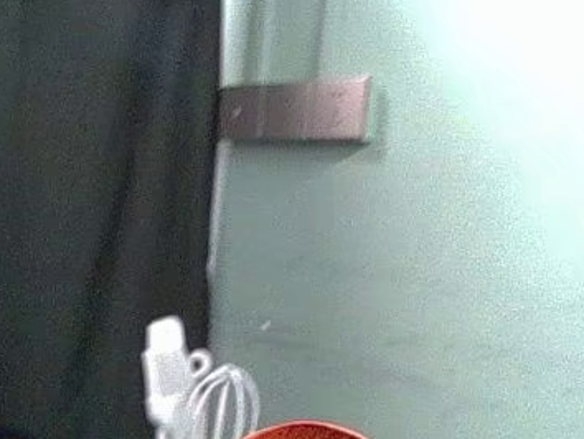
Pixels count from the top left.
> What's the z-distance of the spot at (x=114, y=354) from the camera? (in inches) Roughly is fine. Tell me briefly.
That's 39 inches.
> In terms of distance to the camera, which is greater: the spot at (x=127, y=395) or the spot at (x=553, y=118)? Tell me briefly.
It's the spot at (x=127, y=395).
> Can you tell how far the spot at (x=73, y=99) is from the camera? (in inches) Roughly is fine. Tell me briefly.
The depth is 37 inches.
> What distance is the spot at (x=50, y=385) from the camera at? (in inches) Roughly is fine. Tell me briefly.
37 inches or so.
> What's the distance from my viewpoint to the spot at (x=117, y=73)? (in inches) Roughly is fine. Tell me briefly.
The camera is 38 inches from the spot at (x=117, y=73).
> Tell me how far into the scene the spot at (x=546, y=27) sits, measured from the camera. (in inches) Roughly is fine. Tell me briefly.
The spot at (x=546, y=27) sits about 32 inches away.
